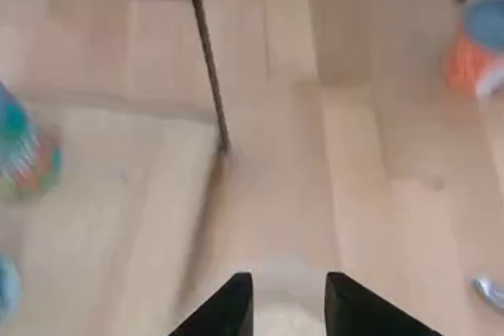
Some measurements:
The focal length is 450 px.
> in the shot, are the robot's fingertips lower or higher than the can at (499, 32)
Lower.
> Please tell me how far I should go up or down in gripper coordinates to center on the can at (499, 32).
Up 68 millimetres.
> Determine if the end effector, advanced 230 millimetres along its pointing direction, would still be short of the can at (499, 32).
Yes.
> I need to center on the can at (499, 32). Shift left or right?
Right.
